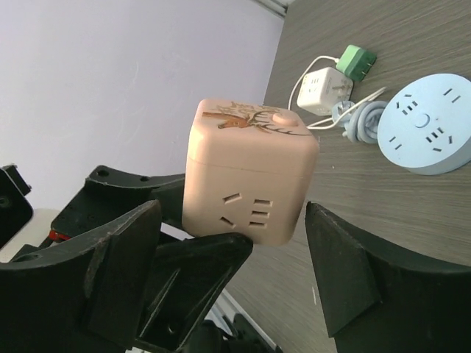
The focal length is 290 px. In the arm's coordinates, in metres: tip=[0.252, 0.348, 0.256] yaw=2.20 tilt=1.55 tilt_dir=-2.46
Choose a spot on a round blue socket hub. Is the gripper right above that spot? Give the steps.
Round blue socket hub: at (424, 128)
Spot straight below the gripper: (231, 210)
Gap right in the image ≈ 0.027 m
Gap up in the image ≈ 0.137 m
Image right, in the arm's axes = (cos(yaw), sin(yaw)) = (cos(2.20), sin(2.20)) = (-0.589, 0.808)
Image up, in the arm's axes = (-sin(yaw), cos(yaw)) = (-0.808, -0.589)
Move = gap right × image right + gap up × image up = 0.027 × (-0.589, 0.808) + 0.137 × (-0.808, -0.589) = (-0.127, -0.059) m
Target = tip + move = (0.252, 0.348) + (-0.127, -0.059) = (0.125, 0.289) m
Length of the move = √((-0.127)² + (-0.059)²) = 0.140 m
Lined up (within 0.02 m)? 0.140 ≥ 0.02, so no
